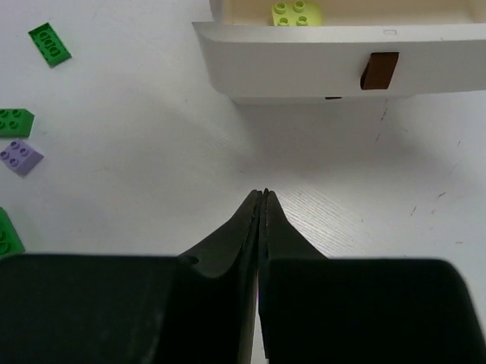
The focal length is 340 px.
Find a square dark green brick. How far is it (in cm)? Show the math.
Position in the image: (16, 121)
Endpoints: (17, 108), (17, 138)
Span in pixels = 138 - 108 = 30 px
Actual span: about 3.8 cm
Distance = focal length * actual span / span in pixels = 340 * 3.8 / 30 = 43.1 cm
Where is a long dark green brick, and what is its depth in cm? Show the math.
Position in the image: (48, 44)
Endpoints: (40, 51), (59, 38)
Span in pixels = sqrt((59 - 40)^2 + (51 - 38)^2) = 23 px
Actual span: about 3.2 cm
Distance = focal length * actual span / span in pixels = 340 * 3.2 / 23 = 47.3 cm
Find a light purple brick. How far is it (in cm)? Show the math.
Position in the image: (22, 157)
Endpoints: (8, 144), (32, 168)
Span in pixels = sqrt((32 - 8)^2 + (168 - 144)^2) = 34 px
Actual span: about 3.9 cm
Distance = focal length * actual span / span in pixels = 340 * 3.9 / 34 = 39.0 cm
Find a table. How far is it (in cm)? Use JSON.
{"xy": [416, 209], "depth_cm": 41.8}
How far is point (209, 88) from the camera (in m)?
0.469
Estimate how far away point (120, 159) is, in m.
0.431
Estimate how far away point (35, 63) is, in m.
0.477
